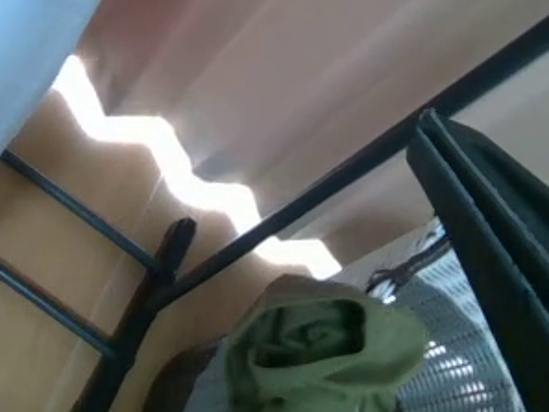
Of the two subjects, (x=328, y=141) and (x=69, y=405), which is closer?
(x=69, y=405)

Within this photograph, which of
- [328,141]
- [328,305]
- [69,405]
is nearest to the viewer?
[328,305]

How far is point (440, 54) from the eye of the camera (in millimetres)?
951

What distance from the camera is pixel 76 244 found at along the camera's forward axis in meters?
0.862

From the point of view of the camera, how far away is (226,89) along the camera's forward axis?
3.422ft

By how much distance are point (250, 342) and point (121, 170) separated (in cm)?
53.8

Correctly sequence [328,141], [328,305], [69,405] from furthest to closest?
1. [328,141]
2. [69,405]
3. [328,305]

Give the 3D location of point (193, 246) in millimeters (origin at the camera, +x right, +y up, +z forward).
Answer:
(-138, -69, 1015)

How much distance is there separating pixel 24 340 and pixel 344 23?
0.637 metres

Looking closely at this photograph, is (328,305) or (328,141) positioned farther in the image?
(328,141)

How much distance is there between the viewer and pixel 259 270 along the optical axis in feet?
3.616

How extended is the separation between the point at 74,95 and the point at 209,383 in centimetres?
53.2

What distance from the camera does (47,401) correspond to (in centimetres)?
76.1

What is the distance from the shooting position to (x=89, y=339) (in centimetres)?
82.3

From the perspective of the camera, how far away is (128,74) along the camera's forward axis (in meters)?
1.010

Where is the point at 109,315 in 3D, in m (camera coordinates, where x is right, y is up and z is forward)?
(-0.239, -0.160, 0.862)

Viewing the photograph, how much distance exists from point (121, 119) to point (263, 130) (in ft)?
0.832

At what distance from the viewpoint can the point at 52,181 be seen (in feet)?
2.847

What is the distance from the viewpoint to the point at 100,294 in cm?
86.2

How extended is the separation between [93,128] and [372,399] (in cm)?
65.7

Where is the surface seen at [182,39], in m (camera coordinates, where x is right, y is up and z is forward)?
(-0.150, 0.272, 0.962)

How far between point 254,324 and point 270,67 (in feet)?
1.904

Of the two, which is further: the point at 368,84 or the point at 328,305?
the point at 368,84
